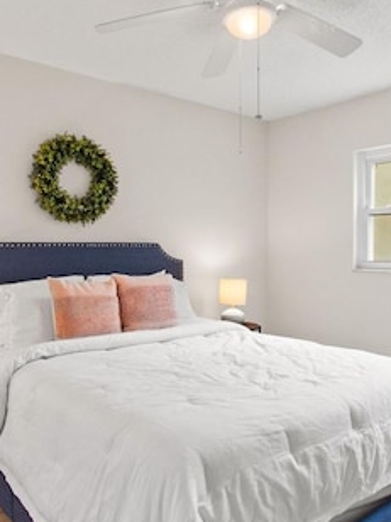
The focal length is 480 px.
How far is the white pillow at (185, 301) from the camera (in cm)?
356.4
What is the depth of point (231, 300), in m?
4.152
